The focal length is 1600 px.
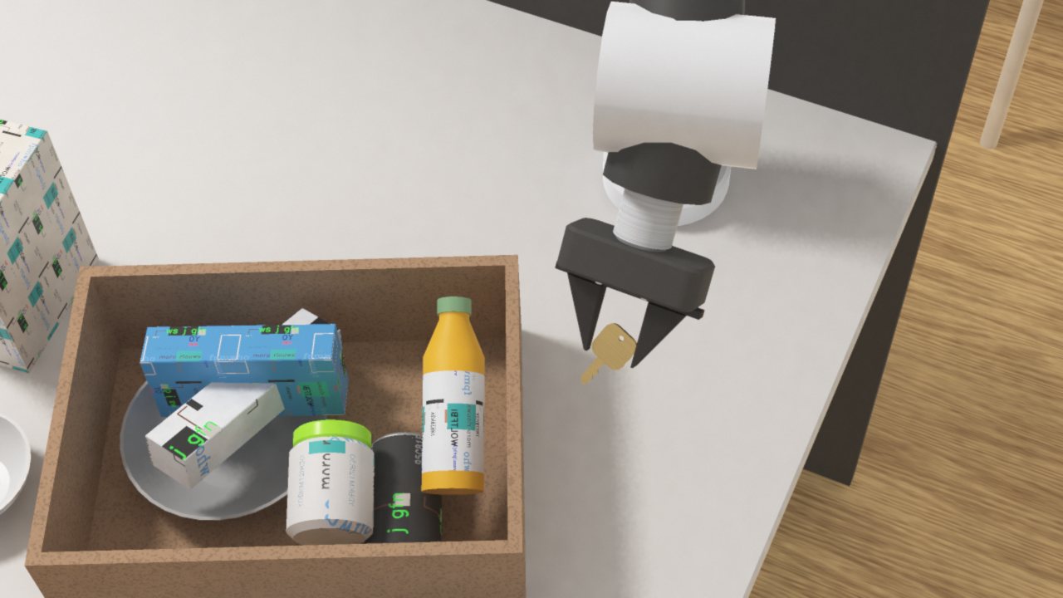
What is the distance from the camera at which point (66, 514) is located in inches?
53.49

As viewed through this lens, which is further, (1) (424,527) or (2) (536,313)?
(2) (536,313)

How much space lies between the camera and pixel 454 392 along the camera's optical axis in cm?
135.6

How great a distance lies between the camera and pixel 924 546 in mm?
2213

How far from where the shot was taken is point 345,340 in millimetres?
1540

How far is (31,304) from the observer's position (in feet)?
4.932

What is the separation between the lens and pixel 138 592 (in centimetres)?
132.4

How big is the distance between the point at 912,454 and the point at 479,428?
1.113 m

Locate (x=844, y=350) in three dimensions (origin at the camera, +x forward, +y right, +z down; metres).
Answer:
(1.527, 0.299, 0.049)

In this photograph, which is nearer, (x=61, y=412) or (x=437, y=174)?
(x=61, y=412)

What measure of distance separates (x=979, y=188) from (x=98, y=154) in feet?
4.860

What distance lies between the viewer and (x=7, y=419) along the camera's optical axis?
145.6cm

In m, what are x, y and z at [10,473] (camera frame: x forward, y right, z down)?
(1.462, -0.477, 0.160)

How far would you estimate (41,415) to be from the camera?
1.505m

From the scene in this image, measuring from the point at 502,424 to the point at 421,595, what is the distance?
207 millimetres

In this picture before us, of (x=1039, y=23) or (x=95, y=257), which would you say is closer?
(x=95, y=257)

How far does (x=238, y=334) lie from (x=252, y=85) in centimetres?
44.1
